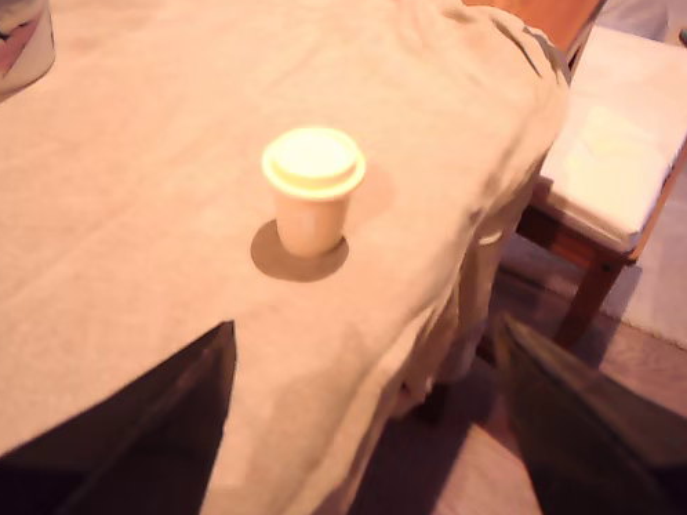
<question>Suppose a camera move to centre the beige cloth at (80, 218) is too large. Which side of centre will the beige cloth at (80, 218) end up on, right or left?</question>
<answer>right</answer>
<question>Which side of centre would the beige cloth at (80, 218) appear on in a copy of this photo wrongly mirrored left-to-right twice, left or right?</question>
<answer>left</answer>
